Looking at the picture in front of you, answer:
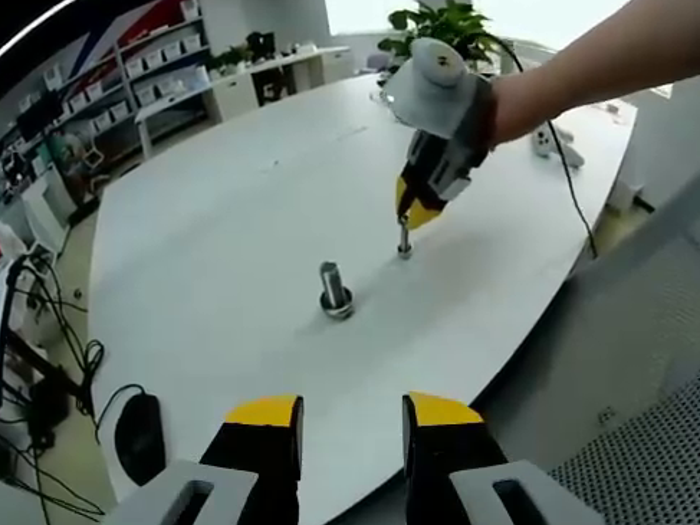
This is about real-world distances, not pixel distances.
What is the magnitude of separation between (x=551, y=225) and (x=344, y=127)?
57.5 cm

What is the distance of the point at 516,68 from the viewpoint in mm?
925

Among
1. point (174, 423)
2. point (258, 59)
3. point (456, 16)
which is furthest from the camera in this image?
point (258, 59)

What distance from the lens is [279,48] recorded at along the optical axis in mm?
4289

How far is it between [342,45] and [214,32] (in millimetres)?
2439

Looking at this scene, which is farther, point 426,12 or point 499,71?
point 499,71

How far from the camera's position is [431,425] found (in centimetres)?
8.2

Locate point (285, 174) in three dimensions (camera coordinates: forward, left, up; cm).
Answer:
(59.7, 13.3, 18.0)

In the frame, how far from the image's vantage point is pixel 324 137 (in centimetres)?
71.8

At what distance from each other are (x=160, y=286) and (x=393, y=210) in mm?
388

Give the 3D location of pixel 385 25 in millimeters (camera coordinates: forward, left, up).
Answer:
(2930, -456, 2958)

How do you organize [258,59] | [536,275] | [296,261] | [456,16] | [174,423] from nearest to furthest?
[174,423] < [536,275] < [296,261] < [456,16] < [258,59]

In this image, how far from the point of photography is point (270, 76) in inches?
139.97

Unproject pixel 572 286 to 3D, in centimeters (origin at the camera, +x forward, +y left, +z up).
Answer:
(31.3, -28.6, -3.2)

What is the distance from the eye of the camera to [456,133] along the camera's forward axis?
225mm

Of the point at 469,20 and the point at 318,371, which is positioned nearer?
the point at 318,371

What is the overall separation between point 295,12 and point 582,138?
5.248m

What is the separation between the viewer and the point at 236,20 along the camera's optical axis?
3878 millimetres

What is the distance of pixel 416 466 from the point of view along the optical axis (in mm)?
68

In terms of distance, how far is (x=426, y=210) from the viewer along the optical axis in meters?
0.304

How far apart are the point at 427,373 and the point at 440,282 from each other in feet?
0.385

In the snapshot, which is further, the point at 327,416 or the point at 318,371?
the point at 318,371

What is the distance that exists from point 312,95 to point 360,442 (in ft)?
3.946
